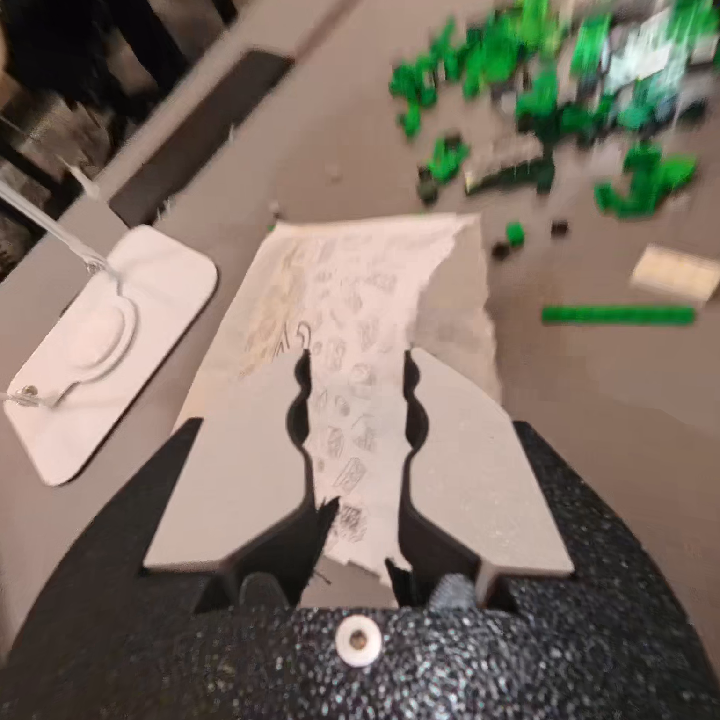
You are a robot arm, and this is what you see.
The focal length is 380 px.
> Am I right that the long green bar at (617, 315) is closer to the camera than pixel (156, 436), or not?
Yes
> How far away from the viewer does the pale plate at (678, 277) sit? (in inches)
It's 7.4 inches away.
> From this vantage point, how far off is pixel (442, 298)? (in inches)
The camera is 7.9 inches from pixel (442, 298).
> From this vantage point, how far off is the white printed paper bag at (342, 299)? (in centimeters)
The white printed paper bag at (342, 299) sits about 22.7 centimeters away.
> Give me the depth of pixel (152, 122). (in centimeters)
The camera is 48.8 centimeters from pixel (152, 122).
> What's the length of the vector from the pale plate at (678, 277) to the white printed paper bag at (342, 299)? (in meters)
That's roughly 0.169 meters.
